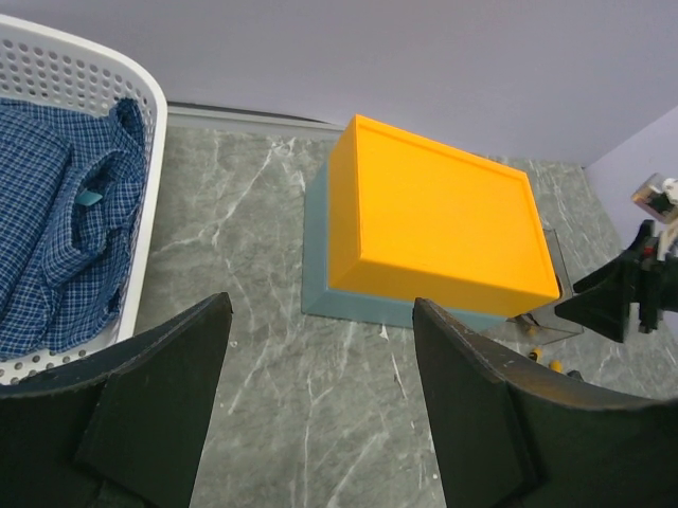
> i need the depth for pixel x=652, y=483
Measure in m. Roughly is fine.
0.04m.
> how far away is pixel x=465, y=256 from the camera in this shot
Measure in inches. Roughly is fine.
15in.
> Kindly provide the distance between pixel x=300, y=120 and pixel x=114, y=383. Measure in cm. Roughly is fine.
58cm.
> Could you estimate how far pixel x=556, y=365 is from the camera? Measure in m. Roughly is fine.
0.58m.
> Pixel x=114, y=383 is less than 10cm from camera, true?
Yes.
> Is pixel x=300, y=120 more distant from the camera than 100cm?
No.
